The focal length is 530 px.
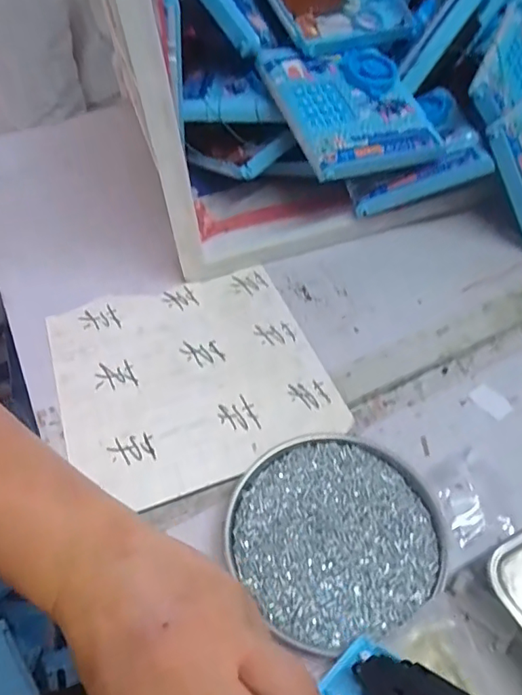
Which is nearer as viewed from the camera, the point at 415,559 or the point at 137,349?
the point at 415,559

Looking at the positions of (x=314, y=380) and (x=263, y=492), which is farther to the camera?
(x=314, y=380)

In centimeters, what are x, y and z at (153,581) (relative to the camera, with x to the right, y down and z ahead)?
(-4.8, 10.4, 23.4)

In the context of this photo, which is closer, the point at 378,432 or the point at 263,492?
the point at 263,492

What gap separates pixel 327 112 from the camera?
0.49 meters

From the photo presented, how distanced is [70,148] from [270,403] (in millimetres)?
475

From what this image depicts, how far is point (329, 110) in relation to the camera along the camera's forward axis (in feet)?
1.60

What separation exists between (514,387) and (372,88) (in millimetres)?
298

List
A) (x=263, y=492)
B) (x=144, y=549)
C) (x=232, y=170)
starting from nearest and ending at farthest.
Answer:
(x=144, y=549), (x=263, y=492), (x=232, y=170)

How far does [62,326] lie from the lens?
484 mm

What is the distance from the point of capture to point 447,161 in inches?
19.69

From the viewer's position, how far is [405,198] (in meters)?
0.52

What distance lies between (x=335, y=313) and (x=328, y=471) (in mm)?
166

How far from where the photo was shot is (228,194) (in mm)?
576

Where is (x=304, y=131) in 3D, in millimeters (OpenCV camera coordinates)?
(39, -194, 474)

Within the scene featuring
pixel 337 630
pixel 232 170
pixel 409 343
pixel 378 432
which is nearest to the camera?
pixel 337 630

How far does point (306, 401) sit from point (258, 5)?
412mm

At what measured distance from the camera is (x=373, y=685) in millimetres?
255

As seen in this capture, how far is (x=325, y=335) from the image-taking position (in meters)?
0.47

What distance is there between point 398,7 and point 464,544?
1.787 ft

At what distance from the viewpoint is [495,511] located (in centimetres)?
36.7

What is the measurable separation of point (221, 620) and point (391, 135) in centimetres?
42.8

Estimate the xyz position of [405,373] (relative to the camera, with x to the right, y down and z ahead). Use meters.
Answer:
(0.120, 0.022, 0.439)
